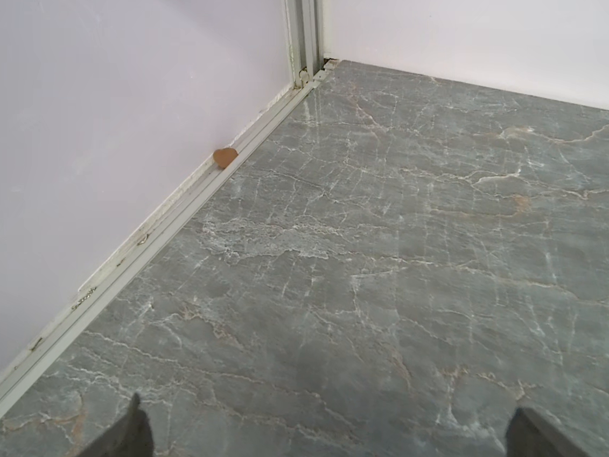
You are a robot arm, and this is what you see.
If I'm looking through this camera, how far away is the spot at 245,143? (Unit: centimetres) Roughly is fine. It's about 40 cm away.
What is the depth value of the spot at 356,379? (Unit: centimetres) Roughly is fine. 19 cm or so.
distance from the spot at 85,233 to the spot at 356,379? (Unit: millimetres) Roughly 231 mm in a straight line.
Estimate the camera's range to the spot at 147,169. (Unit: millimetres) Looks like 322 mm.
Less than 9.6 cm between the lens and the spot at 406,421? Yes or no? No
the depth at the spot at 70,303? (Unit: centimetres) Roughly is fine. It's roughly 29 cm from the lens.
